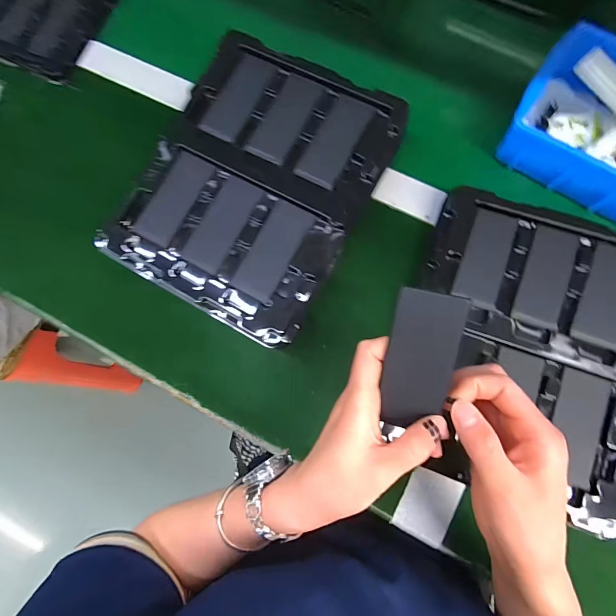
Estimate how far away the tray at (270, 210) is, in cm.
34.9
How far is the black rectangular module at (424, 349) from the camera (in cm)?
22.9
